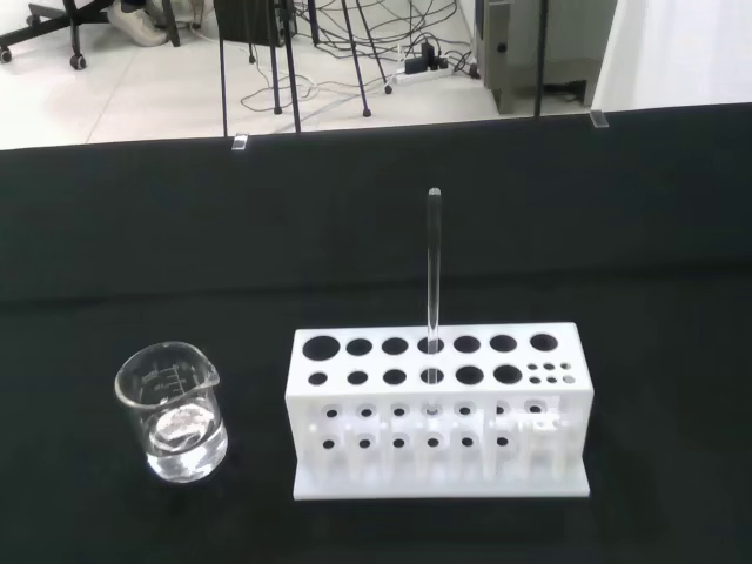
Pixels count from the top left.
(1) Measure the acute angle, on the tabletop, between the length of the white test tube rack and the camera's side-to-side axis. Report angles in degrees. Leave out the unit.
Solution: 1
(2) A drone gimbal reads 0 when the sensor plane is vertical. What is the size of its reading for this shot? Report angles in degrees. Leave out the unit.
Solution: 41
